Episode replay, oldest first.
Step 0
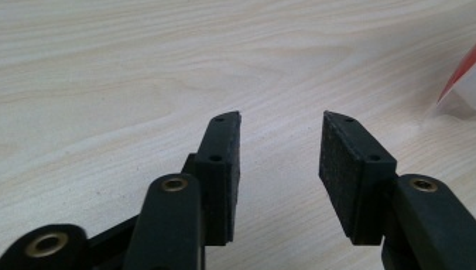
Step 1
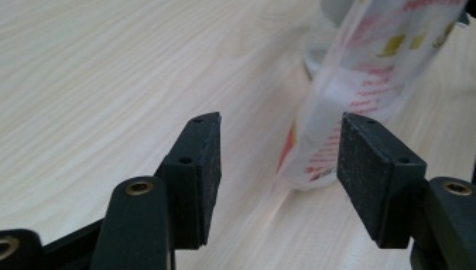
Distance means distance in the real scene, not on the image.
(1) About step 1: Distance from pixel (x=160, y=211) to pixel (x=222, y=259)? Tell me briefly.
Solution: approx 5.6 inches
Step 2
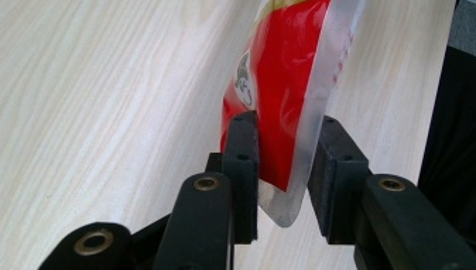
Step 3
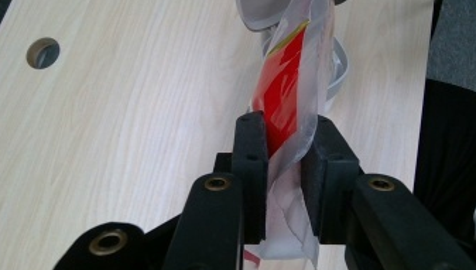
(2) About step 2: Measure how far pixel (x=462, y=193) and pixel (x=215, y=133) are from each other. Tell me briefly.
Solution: About 11.3 inches.
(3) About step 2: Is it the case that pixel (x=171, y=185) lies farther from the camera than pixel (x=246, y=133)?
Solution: Yes.
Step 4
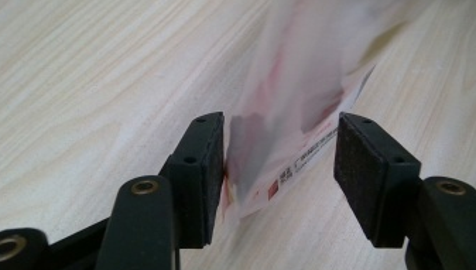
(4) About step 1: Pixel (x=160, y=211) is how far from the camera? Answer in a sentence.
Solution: Pixel (x=160, y=211) sits about 2.6 inches away.
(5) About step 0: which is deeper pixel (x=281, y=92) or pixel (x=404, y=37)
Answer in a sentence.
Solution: Pixel (x=404, y=37) is the more distant one.
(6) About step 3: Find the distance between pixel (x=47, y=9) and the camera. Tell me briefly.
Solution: Estimated at 18.4 inches.
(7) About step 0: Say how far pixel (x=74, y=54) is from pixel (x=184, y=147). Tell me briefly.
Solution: ~3.4 inches
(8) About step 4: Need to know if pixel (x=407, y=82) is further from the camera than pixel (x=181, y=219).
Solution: Yes.
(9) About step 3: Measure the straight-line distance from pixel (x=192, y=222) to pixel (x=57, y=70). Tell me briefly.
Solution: Around 18.0 inches, point to point.
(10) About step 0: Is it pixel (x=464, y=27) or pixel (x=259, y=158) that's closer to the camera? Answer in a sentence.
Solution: That's pixel (x=259, y=158).
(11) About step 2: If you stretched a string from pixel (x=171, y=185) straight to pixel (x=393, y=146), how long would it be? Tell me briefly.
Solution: 7.9 inches or so.
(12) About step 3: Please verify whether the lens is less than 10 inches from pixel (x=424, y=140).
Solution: No.
